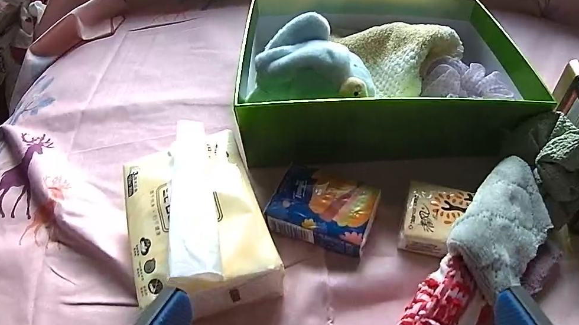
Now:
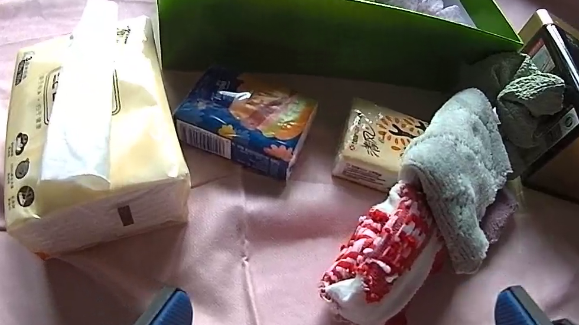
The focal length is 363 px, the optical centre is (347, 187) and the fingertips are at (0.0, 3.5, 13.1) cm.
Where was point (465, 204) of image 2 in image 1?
[499, 268]
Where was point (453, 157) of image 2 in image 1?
[488, 232]
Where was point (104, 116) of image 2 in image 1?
[212, 227]
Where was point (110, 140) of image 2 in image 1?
[220, 245]
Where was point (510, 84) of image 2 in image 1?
[546, 145]
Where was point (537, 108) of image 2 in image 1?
[572, 165]
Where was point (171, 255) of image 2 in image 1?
[271, 321]
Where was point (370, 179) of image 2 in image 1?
[428, 249]
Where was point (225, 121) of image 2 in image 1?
[307, 215]
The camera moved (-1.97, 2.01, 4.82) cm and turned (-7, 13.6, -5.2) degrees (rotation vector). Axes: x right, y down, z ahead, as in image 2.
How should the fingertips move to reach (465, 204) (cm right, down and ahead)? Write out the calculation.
Same point in image 1: (499, 268)
Lens distortion: too large to triangulate
Depth ~ 16.8 cm
Right of the camera ~ 5.7 cm
Down from the camera ~ 0.8 cm
From the fingertips = (right, down, depth) - fingertips = (5.7, 0.8, 16.8) - (0.0, 3.5, 13.1) = (5.7, -2.7, 3.7) cm
Is that point where the fingertips would close? no
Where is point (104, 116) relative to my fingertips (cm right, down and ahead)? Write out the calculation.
Same point in image 1: (212, 227)
Lens distortion: too large to triangulate
Depth ~ 12.4 cm
Right of the camera ~ -10.1 cm
Down from the camera ~ -3.0 cm
From the fingertips = (right, down, depth) - fingertips = (-10.1, -3.0, 12.4) - (0.0, 3.5, 13.1) = (-10.1, -6.5, -0.7) cm
Is that point where the fingertips would close? no
